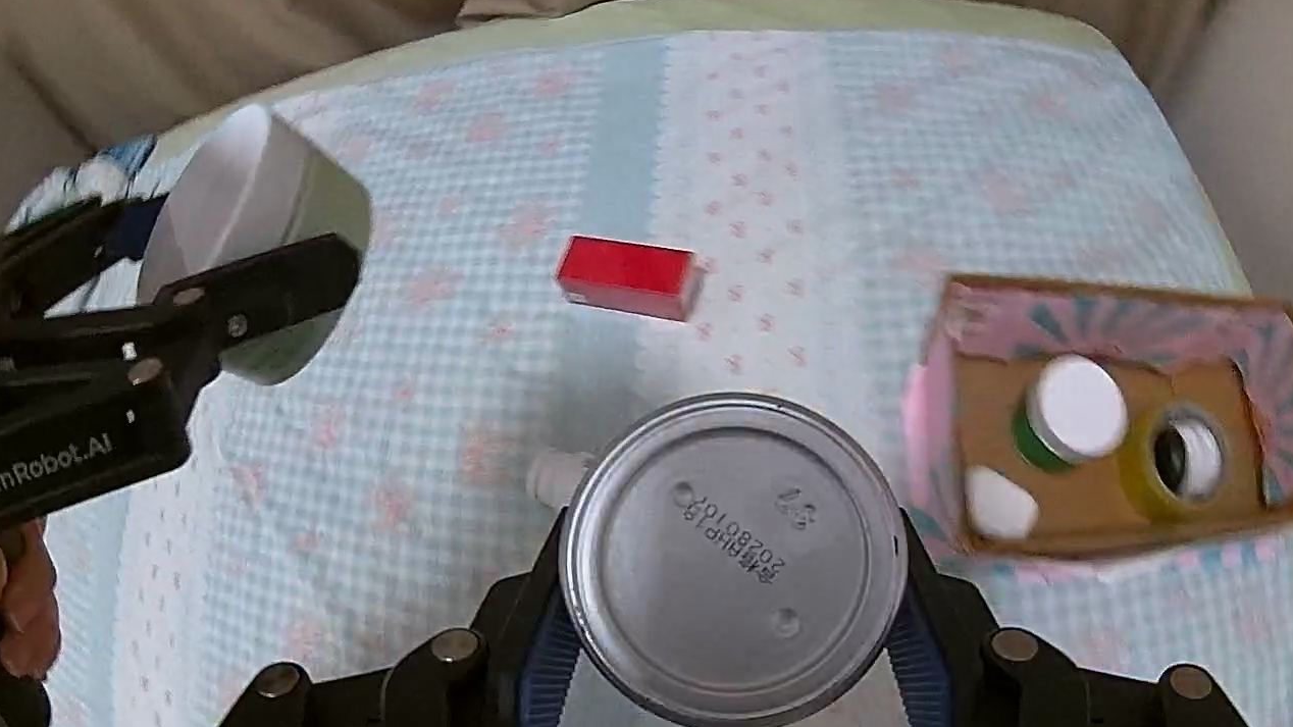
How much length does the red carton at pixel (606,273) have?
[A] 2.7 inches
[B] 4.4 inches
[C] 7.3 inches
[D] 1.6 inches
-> [B]
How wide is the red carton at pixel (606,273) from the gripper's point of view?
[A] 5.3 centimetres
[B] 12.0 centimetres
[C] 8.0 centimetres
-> [A]
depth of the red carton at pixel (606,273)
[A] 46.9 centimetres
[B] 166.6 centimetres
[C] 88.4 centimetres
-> [A]
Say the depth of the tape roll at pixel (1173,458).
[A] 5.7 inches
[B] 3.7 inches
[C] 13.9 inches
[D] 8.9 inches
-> [C]
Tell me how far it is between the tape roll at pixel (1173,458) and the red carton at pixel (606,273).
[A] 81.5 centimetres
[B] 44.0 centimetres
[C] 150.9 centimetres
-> [B]
